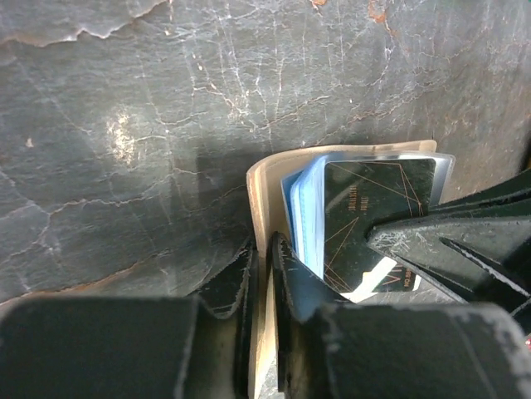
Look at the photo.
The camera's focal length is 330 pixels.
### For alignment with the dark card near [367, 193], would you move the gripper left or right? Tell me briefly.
Should be right.

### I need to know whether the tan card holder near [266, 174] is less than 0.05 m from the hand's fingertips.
yes

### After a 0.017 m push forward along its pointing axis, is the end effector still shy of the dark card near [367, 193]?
yes

